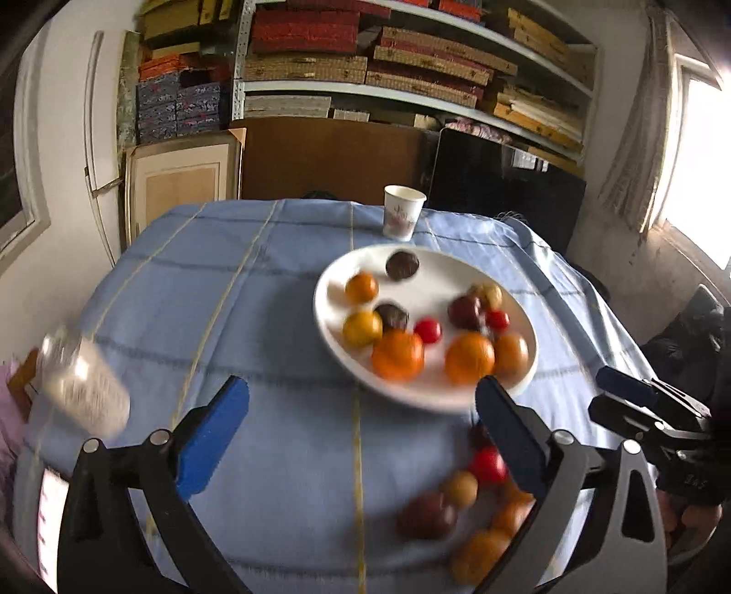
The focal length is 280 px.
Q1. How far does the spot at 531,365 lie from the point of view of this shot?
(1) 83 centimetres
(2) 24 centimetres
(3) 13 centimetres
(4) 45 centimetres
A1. 2

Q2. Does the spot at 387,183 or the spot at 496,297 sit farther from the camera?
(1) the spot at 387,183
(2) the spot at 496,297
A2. 1

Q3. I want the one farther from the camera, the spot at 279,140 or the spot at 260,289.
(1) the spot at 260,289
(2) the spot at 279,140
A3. 2

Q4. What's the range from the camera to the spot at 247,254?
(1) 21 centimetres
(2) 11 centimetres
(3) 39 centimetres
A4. 3

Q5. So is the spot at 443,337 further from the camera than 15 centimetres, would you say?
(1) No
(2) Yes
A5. 2

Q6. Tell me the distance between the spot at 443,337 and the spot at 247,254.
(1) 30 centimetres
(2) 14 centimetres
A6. 1

